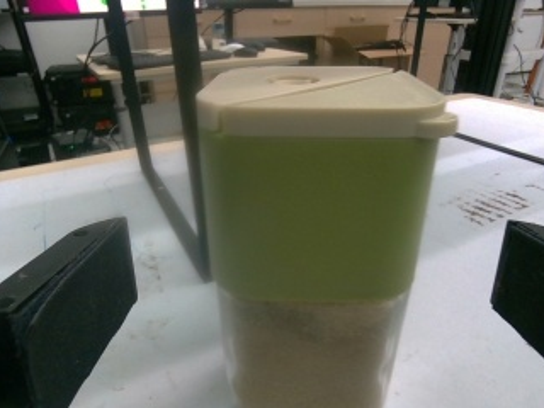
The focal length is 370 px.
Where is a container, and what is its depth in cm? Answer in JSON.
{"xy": [318, 211], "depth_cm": 8.8}
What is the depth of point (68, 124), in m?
2.446
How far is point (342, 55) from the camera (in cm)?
258.4
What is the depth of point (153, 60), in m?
1.269
